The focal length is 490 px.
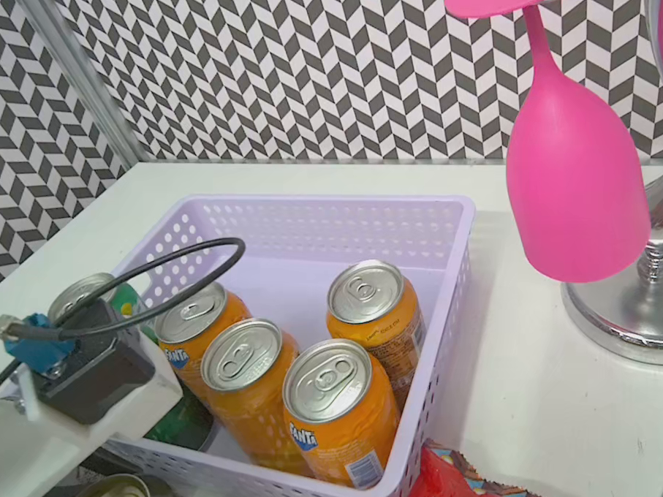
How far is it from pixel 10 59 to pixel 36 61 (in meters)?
0.039

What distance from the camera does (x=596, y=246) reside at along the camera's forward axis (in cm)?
27.2

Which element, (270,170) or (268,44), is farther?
(270,170)

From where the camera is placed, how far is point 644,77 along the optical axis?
18.13 inches

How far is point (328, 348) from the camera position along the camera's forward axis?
305 mm

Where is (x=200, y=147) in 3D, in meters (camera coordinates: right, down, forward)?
(-0.199, -0.150, 0.791)

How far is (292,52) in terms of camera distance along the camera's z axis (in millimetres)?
615

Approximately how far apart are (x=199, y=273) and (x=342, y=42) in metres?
0.301

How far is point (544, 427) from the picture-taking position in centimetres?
34.3

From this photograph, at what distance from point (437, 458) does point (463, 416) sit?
0.065 metres

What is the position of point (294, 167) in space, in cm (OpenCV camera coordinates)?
(-4.5, -10.7, 68.8)

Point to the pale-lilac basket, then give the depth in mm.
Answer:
[457,256], 381 mm

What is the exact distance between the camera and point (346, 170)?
0.647 metres

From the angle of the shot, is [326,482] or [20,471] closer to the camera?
[20,471]

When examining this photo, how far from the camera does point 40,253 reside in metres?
0.693

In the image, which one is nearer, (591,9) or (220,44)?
(591,9)

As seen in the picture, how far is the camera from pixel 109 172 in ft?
2.896

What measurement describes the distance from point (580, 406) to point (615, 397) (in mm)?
26
